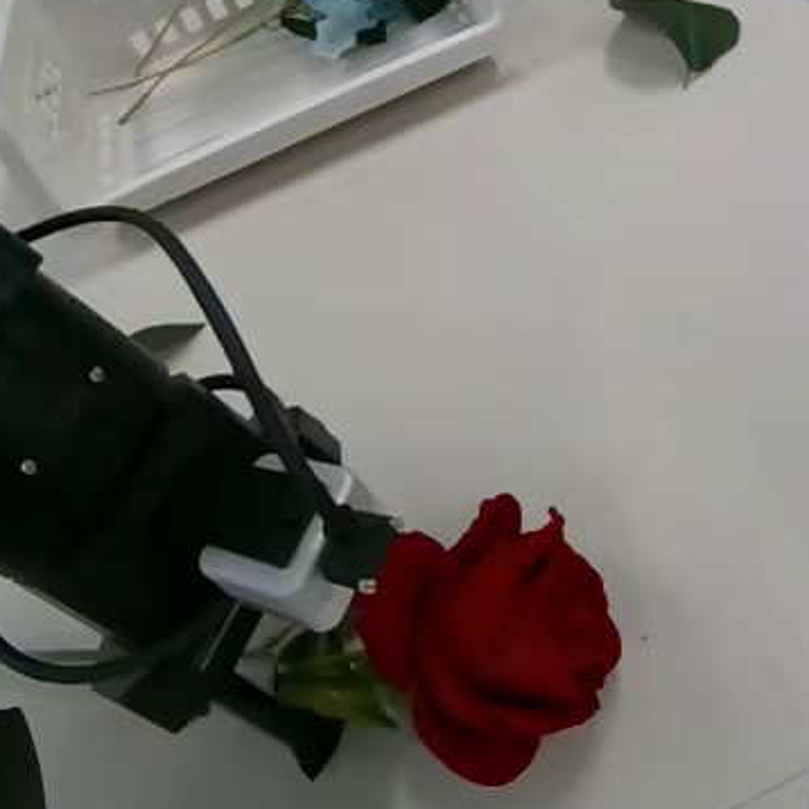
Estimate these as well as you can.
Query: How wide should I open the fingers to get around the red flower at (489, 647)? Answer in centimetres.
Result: 7.8 centimetres.
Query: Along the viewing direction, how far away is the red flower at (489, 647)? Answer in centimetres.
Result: 28.9 centimetres.
